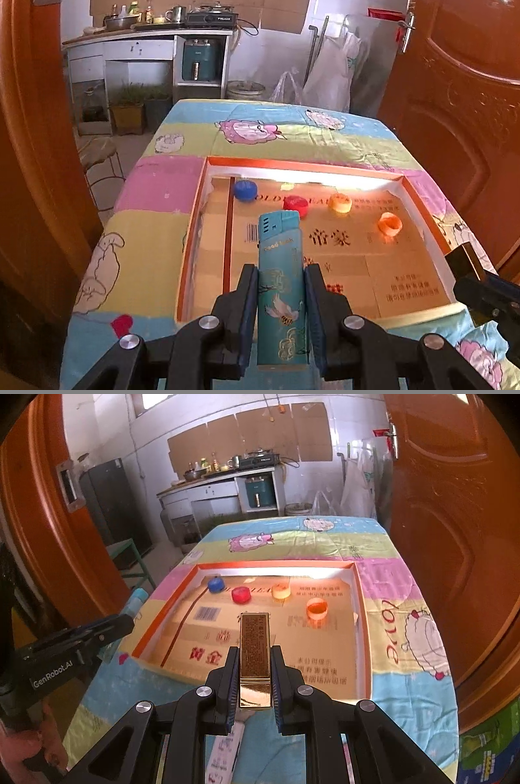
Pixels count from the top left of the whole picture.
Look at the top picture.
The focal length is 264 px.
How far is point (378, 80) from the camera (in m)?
1.439
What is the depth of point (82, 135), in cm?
155.4
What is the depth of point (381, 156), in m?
0.500
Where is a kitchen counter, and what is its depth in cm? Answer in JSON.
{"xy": [156, 33], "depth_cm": 117.9}
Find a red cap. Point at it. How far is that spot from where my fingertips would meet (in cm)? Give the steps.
Where the fingertips would meet: pixel (282, 271), depth ~ 13.1 cm
Red cap: pixel (296, 202), depth ~ 31.5 cm
Ahead = object depth - fingertip depth = 31.5 - 13.1 = 18.4 cm
Right of the fingertips ~ 1.7 cm
Down from the fingertips ~ -3.5 cm
Straight-line distance = sqrt(ahead**2 + right**2 + down**2) = sqrt(18.4**2 + 1.7**2 + (-3.5)**2) = 18.8 cm
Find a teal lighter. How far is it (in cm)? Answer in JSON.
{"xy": [280, 285], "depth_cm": 11.8}
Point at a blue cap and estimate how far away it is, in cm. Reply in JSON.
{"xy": [245, 190], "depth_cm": 32.2}
